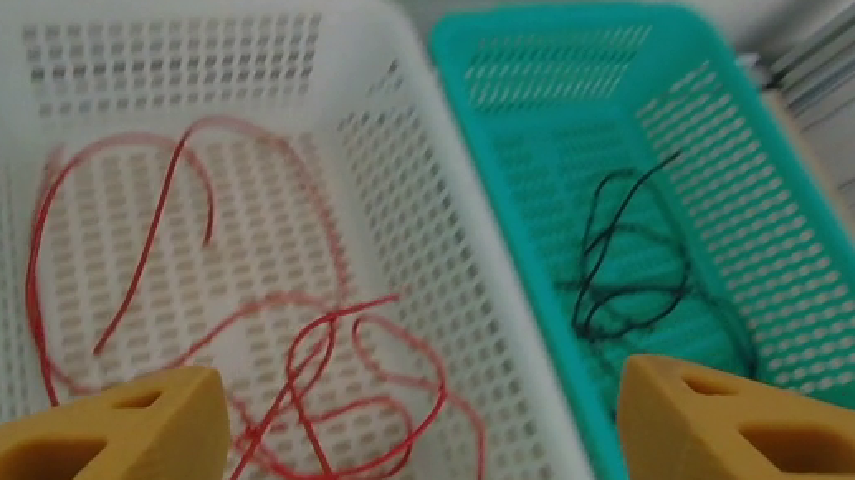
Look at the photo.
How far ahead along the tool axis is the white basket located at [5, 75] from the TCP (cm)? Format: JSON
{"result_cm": 25.5}

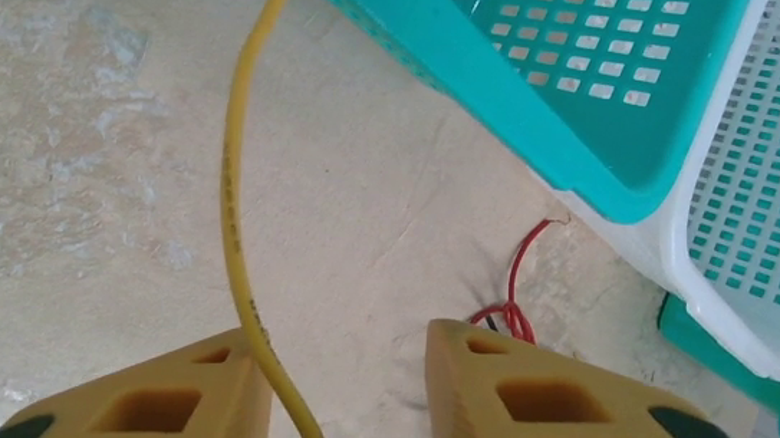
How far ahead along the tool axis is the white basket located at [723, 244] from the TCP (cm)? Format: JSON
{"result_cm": 26.4}

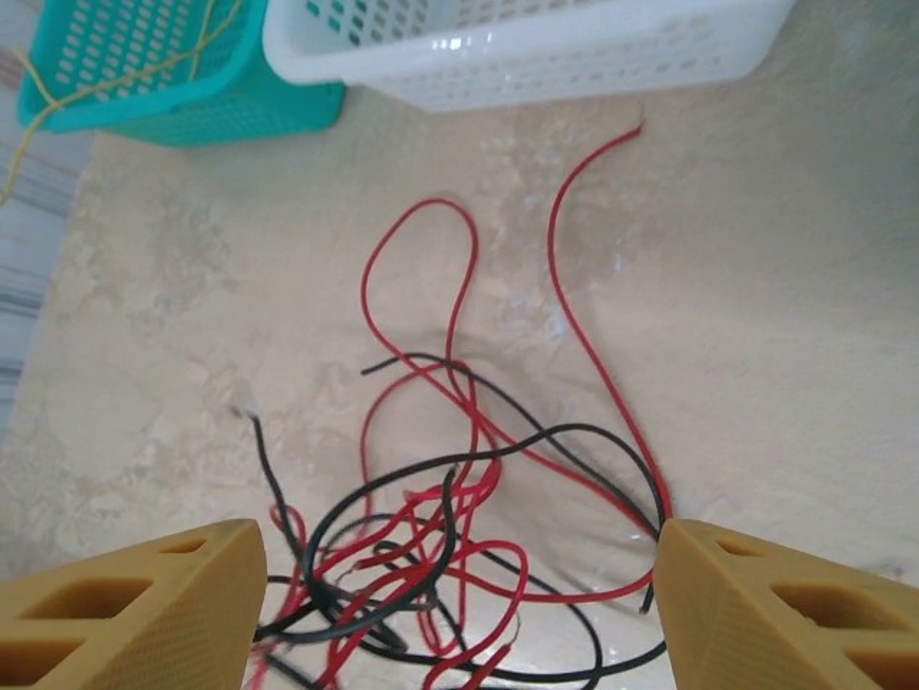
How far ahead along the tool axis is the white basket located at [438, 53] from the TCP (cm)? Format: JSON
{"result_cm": 19.4}

